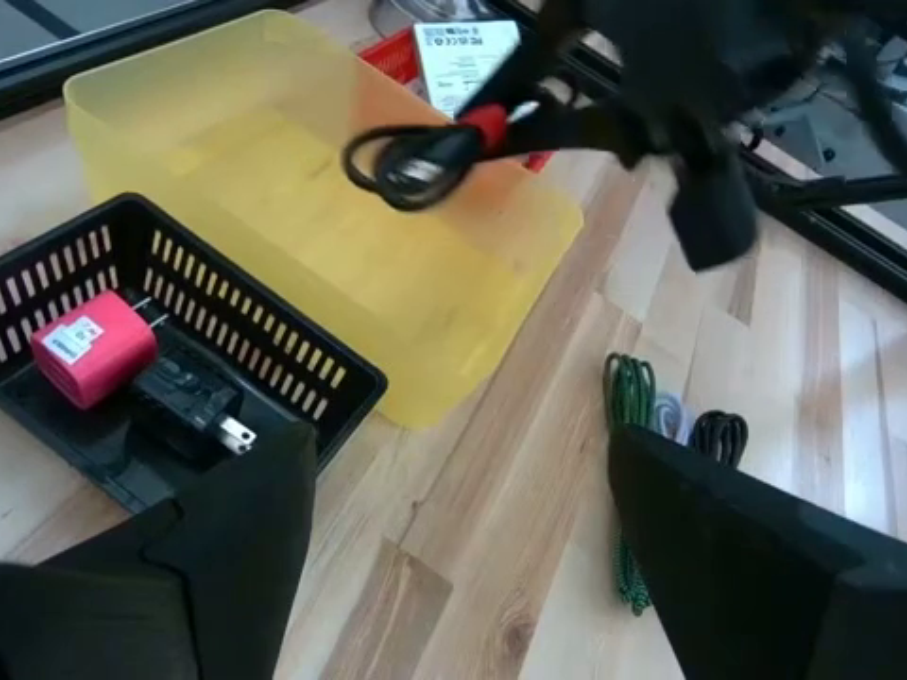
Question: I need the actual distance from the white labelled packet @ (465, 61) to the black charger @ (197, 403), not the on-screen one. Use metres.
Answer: About 0.347 m.

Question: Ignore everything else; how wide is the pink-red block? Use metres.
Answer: About 0.046 m.

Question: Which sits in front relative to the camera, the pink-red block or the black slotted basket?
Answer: The pink-red block.

